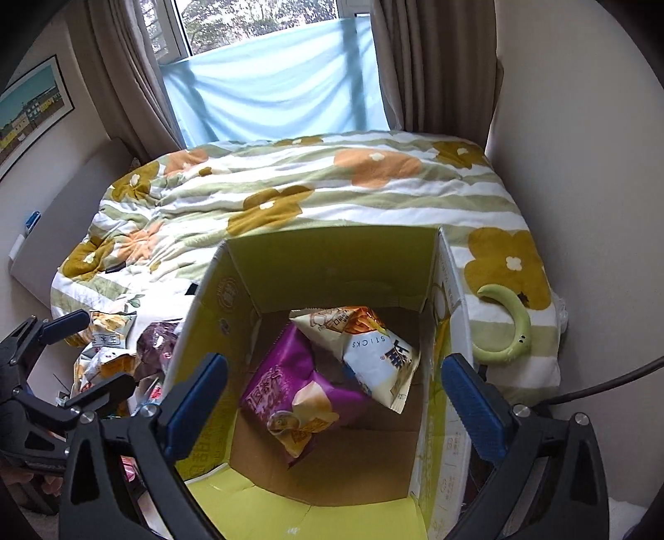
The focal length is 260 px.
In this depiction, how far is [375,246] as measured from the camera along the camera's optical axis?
27.4cm

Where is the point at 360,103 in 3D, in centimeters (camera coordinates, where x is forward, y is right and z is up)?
(113.3, 15.5, 96.6)

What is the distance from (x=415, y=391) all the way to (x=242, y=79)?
1550mm

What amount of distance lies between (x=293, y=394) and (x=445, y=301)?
16.2 centimetres

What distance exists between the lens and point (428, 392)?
0.239 metres

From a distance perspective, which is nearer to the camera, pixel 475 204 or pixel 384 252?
pixel 384 252

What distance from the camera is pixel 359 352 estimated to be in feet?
0.708

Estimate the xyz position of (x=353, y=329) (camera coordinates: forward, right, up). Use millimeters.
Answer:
(230, 19, -43)

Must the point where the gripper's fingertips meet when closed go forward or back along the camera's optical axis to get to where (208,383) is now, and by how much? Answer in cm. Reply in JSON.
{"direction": "back", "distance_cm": 4.1}

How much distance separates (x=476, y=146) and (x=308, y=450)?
1.258 meters

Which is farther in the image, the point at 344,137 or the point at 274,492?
the point at 344,137

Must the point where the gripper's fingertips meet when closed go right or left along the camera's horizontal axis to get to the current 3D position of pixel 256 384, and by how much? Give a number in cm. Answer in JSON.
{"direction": "left", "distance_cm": 7.7}

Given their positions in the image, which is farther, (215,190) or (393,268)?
(215,190)

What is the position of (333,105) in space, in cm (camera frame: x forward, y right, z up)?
(115.4, 0.6, 96.5)

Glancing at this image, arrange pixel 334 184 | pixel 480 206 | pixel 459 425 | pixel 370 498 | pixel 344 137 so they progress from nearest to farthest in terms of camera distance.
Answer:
pixel 459 425 < pixel 370 498 < pixel 480 206 < pixel 334 184 < pixel 344 137

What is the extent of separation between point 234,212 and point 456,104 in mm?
1150

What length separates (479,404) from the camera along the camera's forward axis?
7.3 cm

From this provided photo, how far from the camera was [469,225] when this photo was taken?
0.640 metres

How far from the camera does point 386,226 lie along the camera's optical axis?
256 mm

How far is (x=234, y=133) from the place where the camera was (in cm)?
128.2

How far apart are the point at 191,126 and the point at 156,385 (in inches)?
63.46

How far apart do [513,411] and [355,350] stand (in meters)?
0.163

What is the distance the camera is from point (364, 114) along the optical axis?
1.187 m

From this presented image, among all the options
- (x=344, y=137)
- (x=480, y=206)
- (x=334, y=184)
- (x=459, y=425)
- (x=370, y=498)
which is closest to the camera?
(x=459, y=425)

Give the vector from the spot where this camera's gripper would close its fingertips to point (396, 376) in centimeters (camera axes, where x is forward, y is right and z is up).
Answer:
(6.6, 5.2, -4.1)

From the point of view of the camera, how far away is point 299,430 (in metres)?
0.210

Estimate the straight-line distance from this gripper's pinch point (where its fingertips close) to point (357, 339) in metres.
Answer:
0.096
